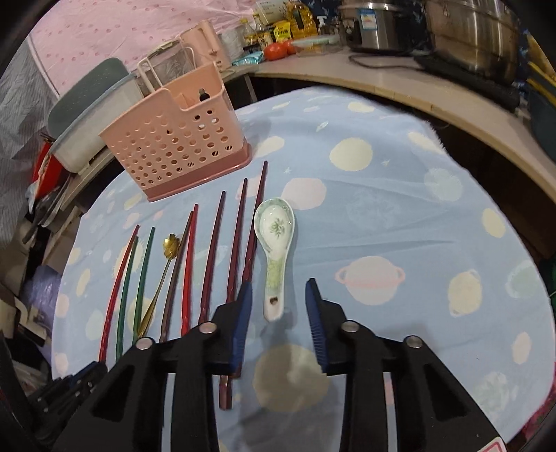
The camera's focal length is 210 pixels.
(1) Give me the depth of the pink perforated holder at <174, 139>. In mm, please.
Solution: 230
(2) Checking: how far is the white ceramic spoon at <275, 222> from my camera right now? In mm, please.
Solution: 197
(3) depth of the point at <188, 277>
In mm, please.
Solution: 190
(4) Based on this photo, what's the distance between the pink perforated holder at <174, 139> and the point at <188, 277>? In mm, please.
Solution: 171
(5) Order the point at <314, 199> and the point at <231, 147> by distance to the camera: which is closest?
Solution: point at <314, 199>
